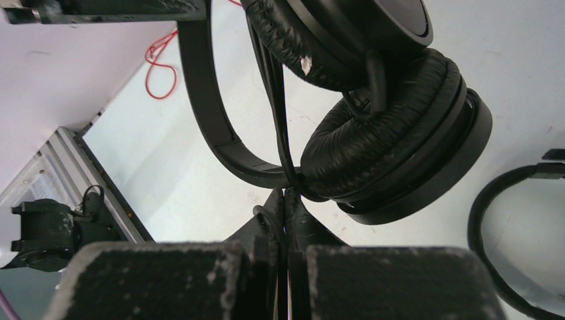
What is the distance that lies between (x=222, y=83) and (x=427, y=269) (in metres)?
0.518

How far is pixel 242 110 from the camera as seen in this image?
48.1 cm

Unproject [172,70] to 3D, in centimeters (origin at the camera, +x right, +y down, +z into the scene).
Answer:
(-22.2, -17.8, 56.4)

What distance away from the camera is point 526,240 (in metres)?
0.309

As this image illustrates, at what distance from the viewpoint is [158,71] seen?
0.575 metres

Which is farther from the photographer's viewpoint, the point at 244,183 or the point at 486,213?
the point at 244,183

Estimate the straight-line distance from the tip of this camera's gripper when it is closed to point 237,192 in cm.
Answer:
30.3

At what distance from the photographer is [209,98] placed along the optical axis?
192mm

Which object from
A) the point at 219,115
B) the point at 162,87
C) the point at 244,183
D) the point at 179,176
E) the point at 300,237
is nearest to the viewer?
the point at 300,237

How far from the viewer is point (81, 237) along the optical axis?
42.9 cm

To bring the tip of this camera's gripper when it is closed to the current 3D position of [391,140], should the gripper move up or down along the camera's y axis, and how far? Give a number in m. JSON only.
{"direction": "up", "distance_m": 0.026}

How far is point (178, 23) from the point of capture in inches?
7.25

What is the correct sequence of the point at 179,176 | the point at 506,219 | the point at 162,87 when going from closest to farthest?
the point at 506,219 → the point at 179,176 → the point at 162,87

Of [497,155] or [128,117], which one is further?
[128,117]

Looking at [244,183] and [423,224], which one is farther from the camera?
[244,183]

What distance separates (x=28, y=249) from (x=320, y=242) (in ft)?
1.418

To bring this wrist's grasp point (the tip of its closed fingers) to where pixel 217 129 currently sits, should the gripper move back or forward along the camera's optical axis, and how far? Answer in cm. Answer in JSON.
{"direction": "forward", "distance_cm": 4.1}

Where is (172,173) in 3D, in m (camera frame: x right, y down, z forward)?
(-0.193, 0.022, 0.492)

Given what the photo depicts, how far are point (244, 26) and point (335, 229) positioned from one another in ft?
1.312

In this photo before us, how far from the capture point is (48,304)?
0.499 metres

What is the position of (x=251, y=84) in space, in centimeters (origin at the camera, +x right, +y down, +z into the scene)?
(-5.7, -13.0, 49.0)

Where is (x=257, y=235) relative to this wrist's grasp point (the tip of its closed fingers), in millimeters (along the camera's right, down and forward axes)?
(-7, 4, -65)

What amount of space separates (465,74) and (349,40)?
1.188ft

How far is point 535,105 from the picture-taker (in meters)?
0.343

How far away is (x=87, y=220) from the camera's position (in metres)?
0.486

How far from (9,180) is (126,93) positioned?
1.094 ft

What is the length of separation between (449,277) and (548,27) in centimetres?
49.4
